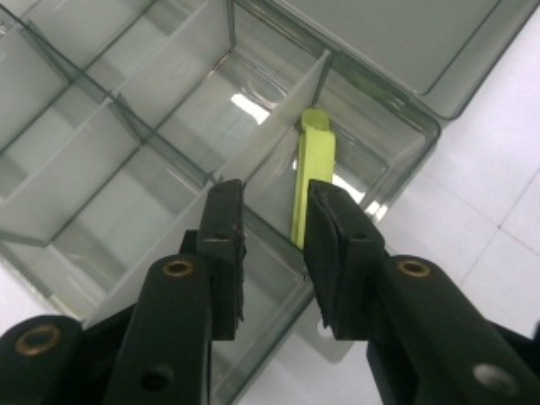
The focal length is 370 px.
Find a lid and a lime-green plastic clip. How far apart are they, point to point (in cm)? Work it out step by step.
Lid: pixel (434, 43), depth ≈ 17.3 cm
Lime-green plastic clip: pixel (316, 139), depth ≈ 15.3 cm
Offset in the image plane ≈ 7.8 cm
Depth offset = 17.3 - 15.3 = 2.0 cm
Distance = sqrt(offset in the image plane^2 + depth offset^2) = sqrt(7.8^2 + 2.0^2) = 8.1 cm
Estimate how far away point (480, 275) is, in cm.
15.3
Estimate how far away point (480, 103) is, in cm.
17.1
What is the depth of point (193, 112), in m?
0.17
